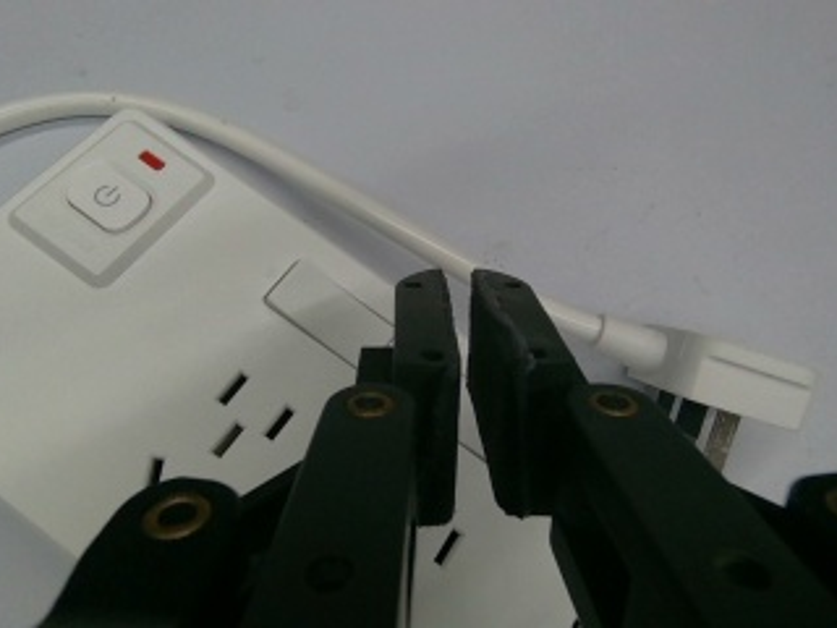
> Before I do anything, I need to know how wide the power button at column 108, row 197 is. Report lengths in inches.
0.5 in
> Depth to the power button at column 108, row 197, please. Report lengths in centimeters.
13.1 cm
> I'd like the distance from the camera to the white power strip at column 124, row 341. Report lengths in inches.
4.8 in
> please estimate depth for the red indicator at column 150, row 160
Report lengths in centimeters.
13.7 cm
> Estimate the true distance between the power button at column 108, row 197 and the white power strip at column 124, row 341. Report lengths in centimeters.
3.5 cm
